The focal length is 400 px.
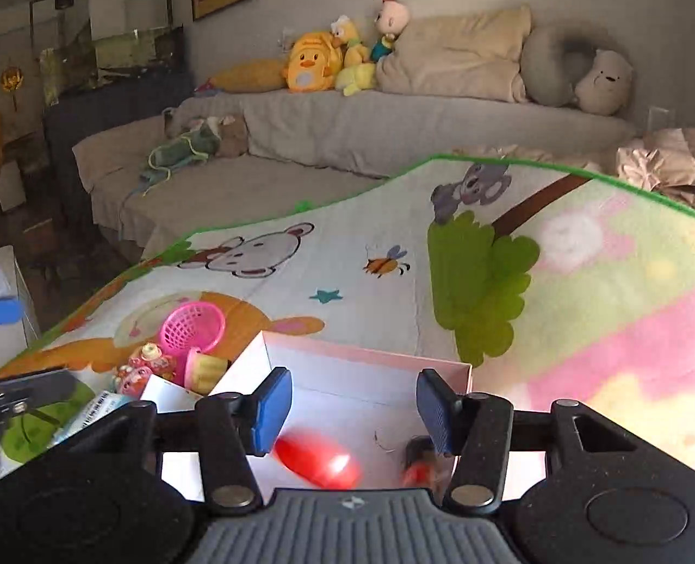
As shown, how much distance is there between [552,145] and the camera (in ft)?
2.876

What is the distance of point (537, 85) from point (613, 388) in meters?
0.927

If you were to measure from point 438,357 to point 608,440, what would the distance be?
0.363 meters

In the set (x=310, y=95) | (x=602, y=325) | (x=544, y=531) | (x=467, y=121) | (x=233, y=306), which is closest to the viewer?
(x=544, y=531)

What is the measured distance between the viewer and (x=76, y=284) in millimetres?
1433

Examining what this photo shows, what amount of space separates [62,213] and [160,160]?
101.7 cm

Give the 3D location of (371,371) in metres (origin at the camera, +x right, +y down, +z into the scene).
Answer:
(0.022, 0.080, 0.355)

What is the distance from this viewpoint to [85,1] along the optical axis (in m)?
1.724

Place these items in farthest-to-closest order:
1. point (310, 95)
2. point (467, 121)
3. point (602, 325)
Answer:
point (310, 95) → point (467, 121) → point (602, 325)

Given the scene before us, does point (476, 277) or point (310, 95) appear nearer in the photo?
point (476, 277)

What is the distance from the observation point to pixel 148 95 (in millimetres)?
2054

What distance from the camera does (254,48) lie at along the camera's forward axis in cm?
179.9

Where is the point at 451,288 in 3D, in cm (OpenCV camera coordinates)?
(12.7, 0.8, 48.3)

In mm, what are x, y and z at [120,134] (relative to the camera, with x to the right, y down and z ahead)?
(-1269, -820, 1892)

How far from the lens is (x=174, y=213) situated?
1178mm

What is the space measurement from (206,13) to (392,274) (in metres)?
2.295

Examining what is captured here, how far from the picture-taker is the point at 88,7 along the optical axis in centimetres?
176.9

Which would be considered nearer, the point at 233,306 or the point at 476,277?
the point at 476,277

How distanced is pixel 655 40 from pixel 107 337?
139.3 cm

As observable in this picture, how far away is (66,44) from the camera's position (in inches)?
70.78

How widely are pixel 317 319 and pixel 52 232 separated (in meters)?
2.171

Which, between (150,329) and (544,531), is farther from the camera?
(150,329)

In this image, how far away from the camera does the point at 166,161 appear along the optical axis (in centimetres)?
148.3
